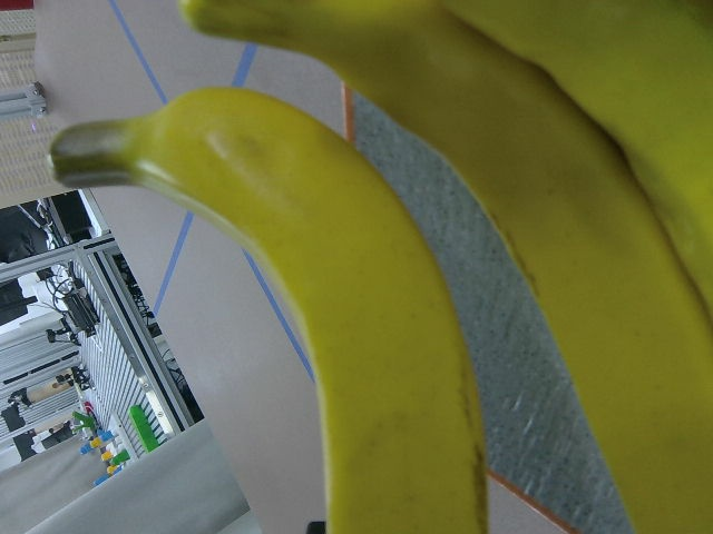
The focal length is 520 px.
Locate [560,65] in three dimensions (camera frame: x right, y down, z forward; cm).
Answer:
(3.9, -3.9, 10.0)

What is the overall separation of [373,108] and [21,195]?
129.8 cm

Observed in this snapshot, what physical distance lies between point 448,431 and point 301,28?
84mm

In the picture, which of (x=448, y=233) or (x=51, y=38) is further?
(x=51, y=38)

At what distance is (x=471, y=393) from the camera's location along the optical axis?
107 mm

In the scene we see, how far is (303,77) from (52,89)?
0.61 meters

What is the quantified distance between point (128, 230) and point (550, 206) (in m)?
0.65

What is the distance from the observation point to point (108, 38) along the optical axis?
1.607 ft

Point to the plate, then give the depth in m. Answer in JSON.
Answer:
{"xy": [490, 323], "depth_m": 0.176}

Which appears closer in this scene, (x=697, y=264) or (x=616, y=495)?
(x=697, y=264)

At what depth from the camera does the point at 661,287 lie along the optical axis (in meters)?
0.11

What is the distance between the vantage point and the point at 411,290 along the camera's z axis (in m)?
0.11

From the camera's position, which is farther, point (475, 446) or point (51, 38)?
point (51, 38)

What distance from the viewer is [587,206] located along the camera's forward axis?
11.6 centimetres

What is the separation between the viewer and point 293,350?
422 millimetres

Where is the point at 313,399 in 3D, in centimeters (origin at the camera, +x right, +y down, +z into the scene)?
(-3.5, 10.8, 42.7)

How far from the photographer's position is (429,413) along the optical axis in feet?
0.33

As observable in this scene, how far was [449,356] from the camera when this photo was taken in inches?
4.17
